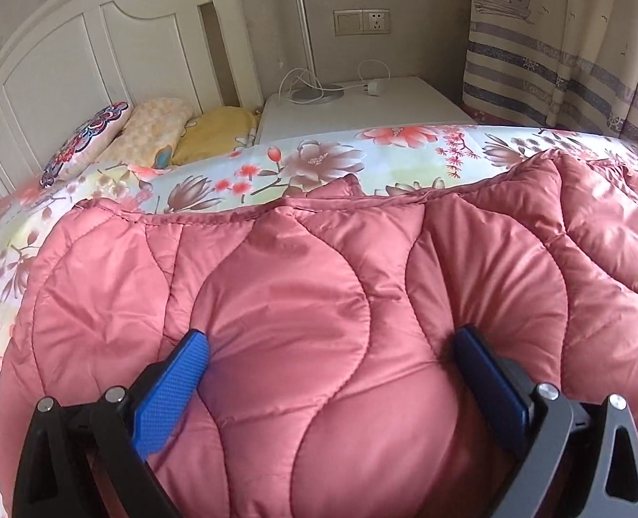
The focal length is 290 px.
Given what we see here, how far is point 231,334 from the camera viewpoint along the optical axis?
0.346ft

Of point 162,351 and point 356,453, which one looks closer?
point 356,453

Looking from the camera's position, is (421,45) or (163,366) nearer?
(163,366)

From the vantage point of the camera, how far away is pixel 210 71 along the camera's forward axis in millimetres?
707

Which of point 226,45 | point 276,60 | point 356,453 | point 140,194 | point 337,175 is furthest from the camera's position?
point 276,60

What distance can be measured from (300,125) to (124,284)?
60.5 cm

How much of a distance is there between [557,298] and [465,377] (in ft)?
0.16

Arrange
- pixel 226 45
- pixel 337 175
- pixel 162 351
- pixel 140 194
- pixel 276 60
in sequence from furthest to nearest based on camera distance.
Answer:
pixel 276 60 → pixel 226 45 → pixel 140 194 → pixel 337 175 → pixel 162 351

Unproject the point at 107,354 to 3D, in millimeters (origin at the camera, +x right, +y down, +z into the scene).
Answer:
(-85, 39, 91)

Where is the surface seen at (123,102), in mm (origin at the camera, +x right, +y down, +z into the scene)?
(-592, -458, 643)

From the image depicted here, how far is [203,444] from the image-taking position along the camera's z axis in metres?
0.08

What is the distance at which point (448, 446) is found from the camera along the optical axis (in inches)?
2.65

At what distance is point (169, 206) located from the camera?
0.24 m

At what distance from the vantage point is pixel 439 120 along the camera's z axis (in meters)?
0.57

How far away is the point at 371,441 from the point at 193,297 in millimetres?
89

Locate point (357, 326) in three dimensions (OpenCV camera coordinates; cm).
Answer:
(1.3, 2.3, 9.8)

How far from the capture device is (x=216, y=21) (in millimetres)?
594

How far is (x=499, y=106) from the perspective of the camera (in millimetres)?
549

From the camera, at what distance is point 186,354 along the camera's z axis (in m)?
0.09

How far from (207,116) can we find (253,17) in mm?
333

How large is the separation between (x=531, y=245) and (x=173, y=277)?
0.16 meters

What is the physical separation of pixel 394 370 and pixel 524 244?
7.5 cm

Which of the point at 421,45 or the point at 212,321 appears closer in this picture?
the point at 212,321
